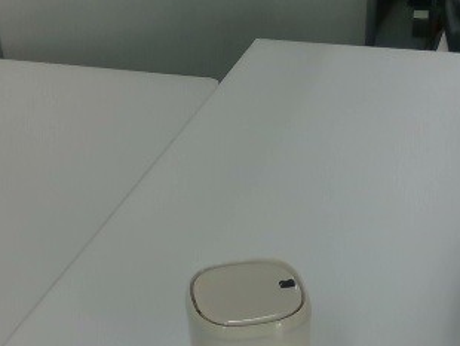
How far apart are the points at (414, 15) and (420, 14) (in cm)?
1.0
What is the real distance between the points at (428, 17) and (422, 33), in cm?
1.9
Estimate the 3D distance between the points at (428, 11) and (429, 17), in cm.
0.9
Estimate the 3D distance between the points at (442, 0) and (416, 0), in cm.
12.5
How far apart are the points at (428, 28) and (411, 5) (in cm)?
4.8
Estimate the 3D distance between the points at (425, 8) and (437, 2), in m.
0.123
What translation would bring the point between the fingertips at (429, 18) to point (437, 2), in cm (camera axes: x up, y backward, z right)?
2.8, -2.8, 1.6
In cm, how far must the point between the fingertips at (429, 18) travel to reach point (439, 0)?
4.3
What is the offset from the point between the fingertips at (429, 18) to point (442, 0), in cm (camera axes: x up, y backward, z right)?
2.9, -2.4, 2.2
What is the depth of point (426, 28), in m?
1.039
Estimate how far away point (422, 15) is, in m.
1.033
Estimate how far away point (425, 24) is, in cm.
103.4
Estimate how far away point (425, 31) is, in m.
1.040
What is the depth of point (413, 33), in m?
1.054
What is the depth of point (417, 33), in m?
1.045
